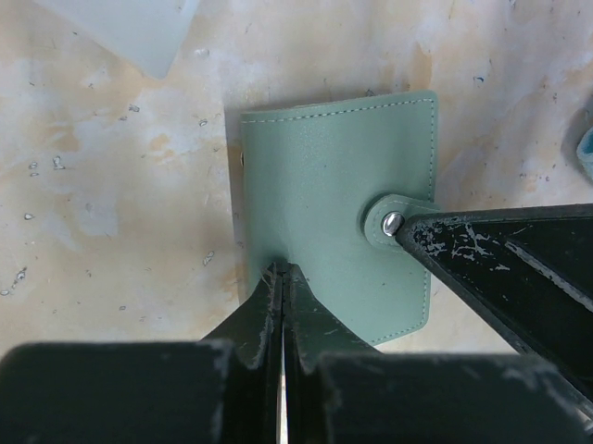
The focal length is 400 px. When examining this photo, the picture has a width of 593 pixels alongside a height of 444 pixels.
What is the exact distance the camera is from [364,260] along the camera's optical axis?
0.16m

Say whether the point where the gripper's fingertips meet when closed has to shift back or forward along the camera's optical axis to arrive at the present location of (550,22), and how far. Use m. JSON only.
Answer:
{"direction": "forward", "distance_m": 0.040}

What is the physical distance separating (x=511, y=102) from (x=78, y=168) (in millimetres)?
189

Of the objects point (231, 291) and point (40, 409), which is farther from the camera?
point (231, 291)

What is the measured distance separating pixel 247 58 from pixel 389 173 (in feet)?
0.21

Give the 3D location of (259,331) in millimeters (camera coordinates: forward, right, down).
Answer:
(88, -8, 24)

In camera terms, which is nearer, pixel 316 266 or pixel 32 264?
pixel 32 264

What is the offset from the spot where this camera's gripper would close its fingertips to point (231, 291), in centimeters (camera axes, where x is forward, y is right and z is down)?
(0.8, -2.1, 0.8)

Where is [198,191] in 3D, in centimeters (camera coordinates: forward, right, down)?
(14.1, -3.5, -1.1)

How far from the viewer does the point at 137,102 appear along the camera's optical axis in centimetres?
12.5

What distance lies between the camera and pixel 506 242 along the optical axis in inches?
5.29

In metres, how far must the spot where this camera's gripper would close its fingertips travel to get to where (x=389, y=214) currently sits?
0.05

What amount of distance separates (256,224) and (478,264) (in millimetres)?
77

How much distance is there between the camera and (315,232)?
14.6 centimetres

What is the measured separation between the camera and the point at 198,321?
0.15 metres

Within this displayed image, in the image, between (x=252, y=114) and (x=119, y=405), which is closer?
(x=119, y=405)

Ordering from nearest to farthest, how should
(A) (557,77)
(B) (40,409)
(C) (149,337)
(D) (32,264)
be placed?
(B) (40,409)
(D) (32,264)
(C) (149,337)
(A) (557,77)

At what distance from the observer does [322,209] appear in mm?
145

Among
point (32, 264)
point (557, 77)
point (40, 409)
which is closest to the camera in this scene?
point (40, 409)

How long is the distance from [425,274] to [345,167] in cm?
6.2

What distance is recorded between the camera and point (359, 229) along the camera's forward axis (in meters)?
0.15

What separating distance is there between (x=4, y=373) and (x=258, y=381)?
2.4cm

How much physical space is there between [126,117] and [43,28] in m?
0.03

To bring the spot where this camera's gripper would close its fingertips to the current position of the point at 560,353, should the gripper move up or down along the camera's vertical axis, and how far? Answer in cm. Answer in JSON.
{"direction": "down", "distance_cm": 2.1}

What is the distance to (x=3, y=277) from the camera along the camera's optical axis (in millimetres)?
122

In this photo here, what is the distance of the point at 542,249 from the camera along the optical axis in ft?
0.43

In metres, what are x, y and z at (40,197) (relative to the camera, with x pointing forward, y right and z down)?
(0.120, -0.079, -0.008)
